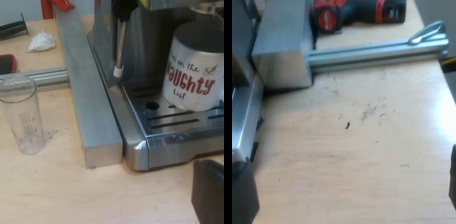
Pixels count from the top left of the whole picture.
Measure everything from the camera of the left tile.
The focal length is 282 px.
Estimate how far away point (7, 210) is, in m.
0.359
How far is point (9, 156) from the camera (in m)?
0.417
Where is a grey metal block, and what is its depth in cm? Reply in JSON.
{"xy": [89, 102], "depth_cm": 42.4}
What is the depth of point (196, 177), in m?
0.114
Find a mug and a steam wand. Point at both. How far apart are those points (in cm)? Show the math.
Mug: pixel (194, 70), depth ≈ 34.4 cm
Steam wand: pixel (118, 51), depth ≈ 39.2 cm
Gap across the image ≈ 9.1 cm
Depth gap = 39.2 - 34.4 = 4.8 cm
Total distance = √(gap across the image² + depth gap²) = √(9.1² + 4.8²) = 10.3 cm
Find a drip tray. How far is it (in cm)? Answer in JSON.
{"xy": [172, 126], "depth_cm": 37.7}
